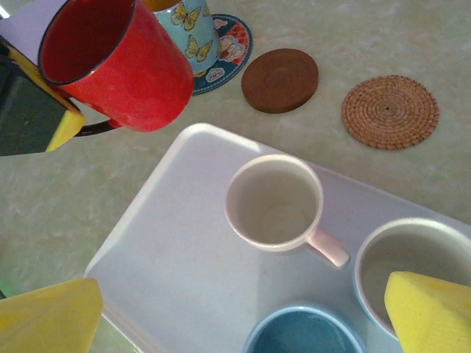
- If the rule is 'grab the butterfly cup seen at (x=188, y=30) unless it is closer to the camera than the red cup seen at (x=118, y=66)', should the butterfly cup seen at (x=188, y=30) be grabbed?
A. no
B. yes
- B
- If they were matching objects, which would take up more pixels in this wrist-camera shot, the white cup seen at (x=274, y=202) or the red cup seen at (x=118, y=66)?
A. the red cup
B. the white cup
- A
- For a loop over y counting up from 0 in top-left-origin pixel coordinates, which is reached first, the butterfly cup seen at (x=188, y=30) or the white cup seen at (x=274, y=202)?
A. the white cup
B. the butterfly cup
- B
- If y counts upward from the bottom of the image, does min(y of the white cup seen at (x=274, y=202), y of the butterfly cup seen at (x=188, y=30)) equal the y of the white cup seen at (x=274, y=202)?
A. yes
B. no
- A
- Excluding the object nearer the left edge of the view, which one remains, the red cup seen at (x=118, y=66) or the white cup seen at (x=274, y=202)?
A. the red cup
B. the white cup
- B
